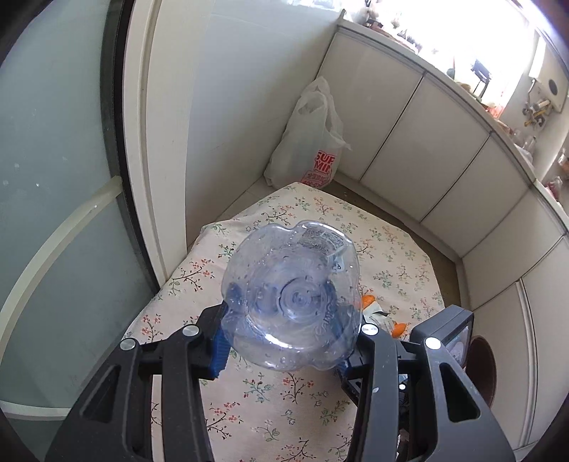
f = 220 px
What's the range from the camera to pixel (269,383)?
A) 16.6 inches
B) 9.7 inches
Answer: B
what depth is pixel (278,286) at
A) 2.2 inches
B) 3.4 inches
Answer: B
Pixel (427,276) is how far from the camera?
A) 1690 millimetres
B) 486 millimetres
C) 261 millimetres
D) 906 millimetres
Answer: B
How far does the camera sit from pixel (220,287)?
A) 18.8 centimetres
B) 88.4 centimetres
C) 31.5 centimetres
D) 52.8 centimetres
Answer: C
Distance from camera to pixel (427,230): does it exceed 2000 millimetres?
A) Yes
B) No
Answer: B
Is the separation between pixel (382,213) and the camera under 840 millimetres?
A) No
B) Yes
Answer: A
